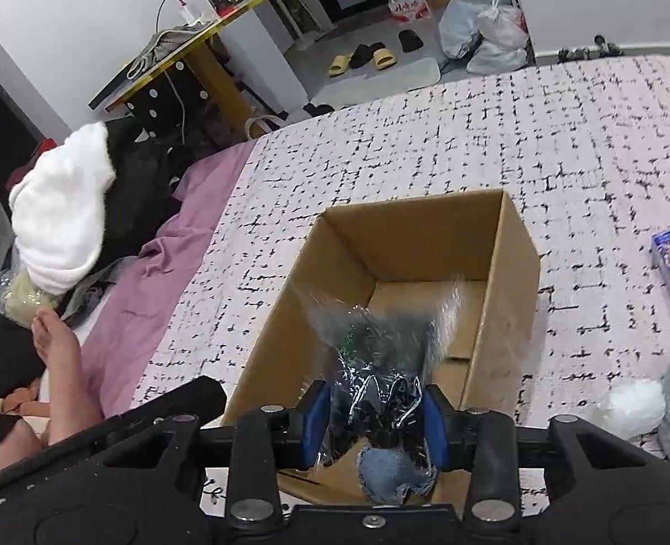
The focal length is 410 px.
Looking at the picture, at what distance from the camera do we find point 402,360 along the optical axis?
0.452 ft

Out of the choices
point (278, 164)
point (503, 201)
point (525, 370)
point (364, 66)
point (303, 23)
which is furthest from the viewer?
point (303, 23)

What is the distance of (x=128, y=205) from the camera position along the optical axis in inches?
29.75

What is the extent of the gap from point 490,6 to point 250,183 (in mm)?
1314

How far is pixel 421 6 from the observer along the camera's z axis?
7.019ft

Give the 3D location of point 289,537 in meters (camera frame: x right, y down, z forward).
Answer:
(-0.007, 0.038, 0.050)

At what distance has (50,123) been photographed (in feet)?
4.55

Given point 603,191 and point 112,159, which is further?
point 112,159

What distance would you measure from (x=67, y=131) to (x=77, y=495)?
6.125 ft

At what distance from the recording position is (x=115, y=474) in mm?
59

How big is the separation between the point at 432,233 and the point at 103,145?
27.83 inches

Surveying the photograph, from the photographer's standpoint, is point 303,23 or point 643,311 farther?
point 303,23

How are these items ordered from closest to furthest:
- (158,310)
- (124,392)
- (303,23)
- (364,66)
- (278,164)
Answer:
(124,392), (158,310), (278,164), (364,66), (303,23)

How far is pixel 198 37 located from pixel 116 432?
0.88m

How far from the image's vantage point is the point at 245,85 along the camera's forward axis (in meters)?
1.73

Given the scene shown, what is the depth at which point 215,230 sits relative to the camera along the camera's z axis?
66.9 centimetres

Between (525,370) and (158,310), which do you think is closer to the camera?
(525,370)

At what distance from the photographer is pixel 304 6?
9.425 feet

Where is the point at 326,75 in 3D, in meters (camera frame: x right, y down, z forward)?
(-0.071, -1.153, 2.208)

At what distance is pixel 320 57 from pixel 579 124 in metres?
2.51

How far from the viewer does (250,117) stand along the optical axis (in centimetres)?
115.8

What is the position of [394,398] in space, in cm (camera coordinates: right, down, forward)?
(1.9, 4.2, 13.0)

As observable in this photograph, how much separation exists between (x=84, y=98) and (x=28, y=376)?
4.084 feet
